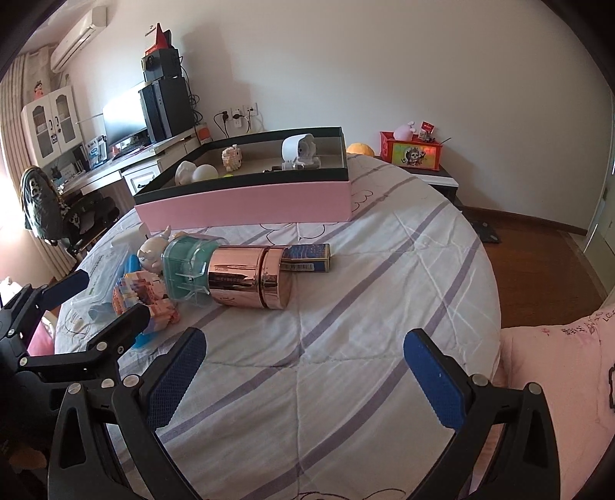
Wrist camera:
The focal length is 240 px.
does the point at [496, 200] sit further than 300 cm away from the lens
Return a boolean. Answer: False
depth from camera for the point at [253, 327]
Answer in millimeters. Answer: 162 mm.
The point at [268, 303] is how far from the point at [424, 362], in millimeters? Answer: 106 mm.
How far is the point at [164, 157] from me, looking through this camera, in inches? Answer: 38.5 in.
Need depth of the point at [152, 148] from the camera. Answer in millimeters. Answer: 916 mm.
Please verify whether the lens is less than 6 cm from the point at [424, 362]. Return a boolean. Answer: False
